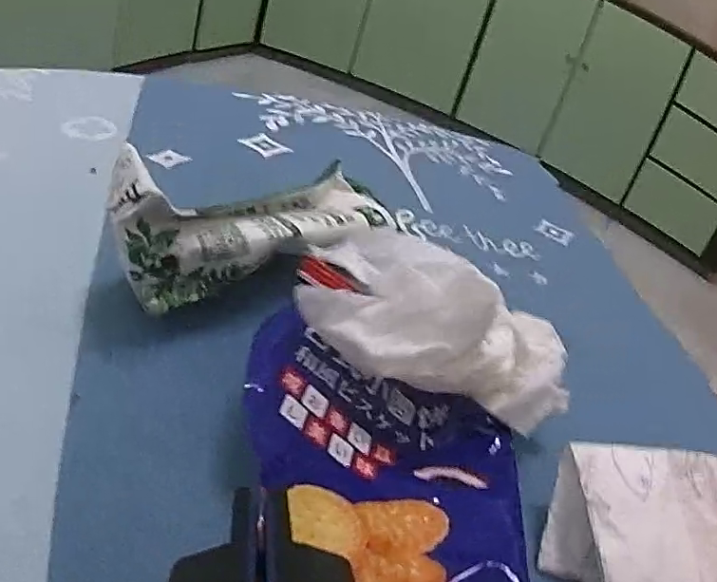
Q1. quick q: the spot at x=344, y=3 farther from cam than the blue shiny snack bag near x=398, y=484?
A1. Yes.

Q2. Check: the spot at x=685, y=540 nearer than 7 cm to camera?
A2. No.

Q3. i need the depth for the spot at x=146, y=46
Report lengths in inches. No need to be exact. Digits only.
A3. 73

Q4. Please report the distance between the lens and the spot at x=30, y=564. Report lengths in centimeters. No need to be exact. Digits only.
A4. 11

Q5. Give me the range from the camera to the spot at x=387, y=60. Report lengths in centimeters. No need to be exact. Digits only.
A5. 227

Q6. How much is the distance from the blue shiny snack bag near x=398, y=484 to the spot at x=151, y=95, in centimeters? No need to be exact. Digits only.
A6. 32

